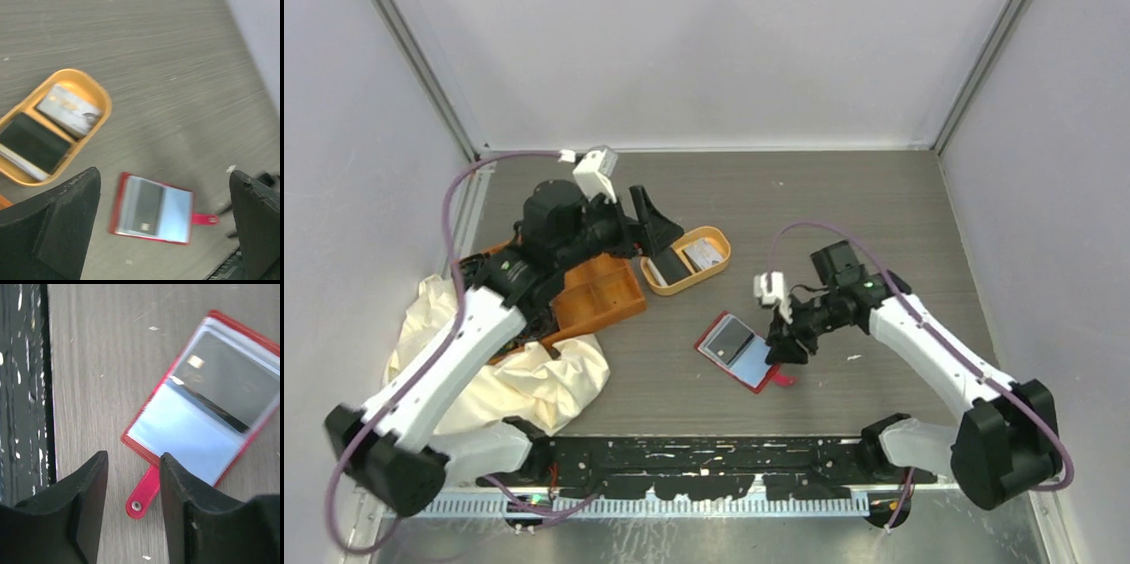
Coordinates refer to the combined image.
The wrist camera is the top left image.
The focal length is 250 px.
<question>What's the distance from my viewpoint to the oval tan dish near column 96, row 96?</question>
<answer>about 0.440 metres</answer>
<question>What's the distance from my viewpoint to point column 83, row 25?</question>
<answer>about 0.486 metres</answer>
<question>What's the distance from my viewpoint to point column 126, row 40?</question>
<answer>about 0.521 metres</answer>
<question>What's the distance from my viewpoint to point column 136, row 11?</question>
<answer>about 0.553 metres</answer>
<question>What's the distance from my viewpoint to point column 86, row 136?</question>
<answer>about 0.405 metres</answer>
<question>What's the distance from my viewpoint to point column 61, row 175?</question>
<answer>about 0.404 metres</answer>
